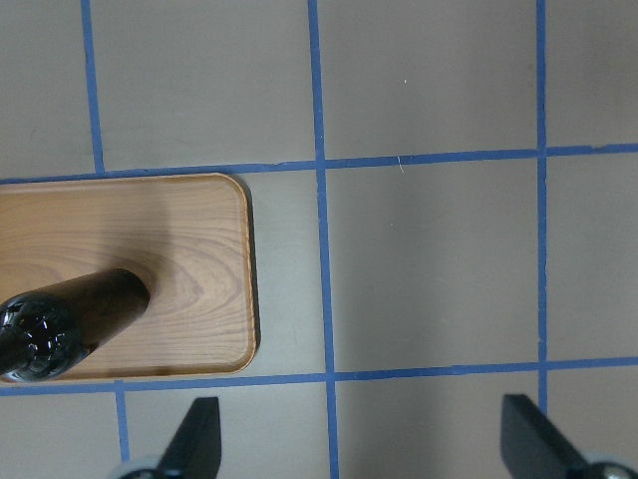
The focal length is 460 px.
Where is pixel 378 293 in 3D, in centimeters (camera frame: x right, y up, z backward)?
(6.2, -6.2, -51.8)

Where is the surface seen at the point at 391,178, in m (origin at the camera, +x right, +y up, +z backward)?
(0.075, 0.067, -0.507)

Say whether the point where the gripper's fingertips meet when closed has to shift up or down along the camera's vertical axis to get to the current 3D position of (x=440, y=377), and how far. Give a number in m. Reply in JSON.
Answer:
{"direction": "down", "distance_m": 0.100}

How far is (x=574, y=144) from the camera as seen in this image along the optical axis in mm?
503

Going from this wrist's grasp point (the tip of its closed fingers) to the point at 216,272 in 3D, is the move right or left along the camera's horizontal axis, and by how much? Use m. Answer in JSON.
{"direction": "left", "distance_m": 0.131}

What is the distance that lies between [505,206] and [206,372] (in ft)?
1.260

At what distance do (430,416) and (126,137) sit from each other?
1.522 feet

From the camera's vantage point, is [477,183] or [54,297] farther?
[477,183]

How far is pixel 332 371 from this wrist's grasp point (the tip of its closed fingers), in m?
0.378

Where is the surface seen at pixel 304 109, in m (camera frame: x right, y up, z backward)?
(-0.021, 0.140, -0.501)

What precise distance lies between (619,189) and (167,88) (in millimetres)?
507

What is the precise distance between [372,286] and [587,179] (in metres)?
0.265

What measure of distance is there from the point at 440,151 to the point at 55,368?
1.363 feet

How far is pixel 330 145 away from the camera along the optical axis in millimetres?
504

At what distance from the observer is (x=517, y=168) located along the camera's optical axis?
0.505m

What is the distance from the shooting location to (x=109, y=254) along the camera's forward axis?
515mm

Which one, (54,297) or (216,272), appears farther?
(216,272)

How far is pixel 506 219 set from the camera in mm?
510

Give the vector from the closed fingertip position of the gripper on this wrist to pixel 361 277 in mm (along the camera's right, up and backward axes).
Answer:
(31, 15, -357)

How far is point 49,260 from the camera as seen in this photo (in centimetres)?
51.6

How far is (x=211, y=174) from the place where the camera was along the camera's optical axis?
50.1cm

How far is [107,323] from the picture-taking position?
0.419 m

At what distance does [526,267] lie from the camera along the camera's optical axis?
51.5 centimetres

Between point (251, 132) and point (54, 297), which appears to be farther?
point (251, 132)

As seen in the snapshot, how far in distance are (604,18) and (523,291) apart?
1.005 feet
